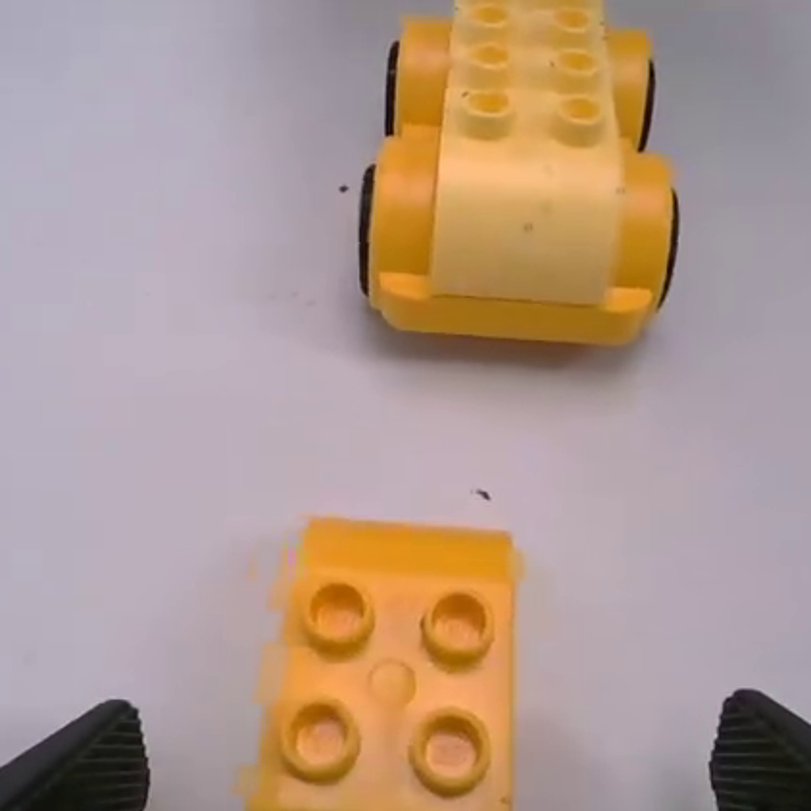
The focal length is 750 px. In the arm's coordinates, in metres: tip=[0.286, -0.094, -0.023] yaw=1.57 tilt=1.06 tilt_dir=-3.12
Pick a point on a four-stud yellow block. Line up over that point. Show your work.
Four-stud yellow block: at (389, 717)
Spot straight below the gripper: (431, 737)
Offset right in the picture ≈ -0.005 m
Offset up in the picture ≈ 0.001 m
Picture right, in the arm's axes = (cos(yaw), sin(yaw)) = (cos(1.57), sin(1.57)) = (0.001, 1.000)
Picture up, in the arm's axes = (-sin(yaw), cos(yaw)) = (-1.000, 0.001)
Move = offset right · picture right + offset up · picture up = -0.005 · (0.001, 1.000) + 0.001 · (-1.000, 0.001) = (-0.001, -0.005) m
Target = tip + move = (0.286, -0.094) + (-0.001, -0.005) = (0.285, -0.099) m
Distance to move = √((-0.001)² + (-0.005)²) = 0.005 m
Already lined up (within 0.02 m)? 0.005 < 0.02, so yes
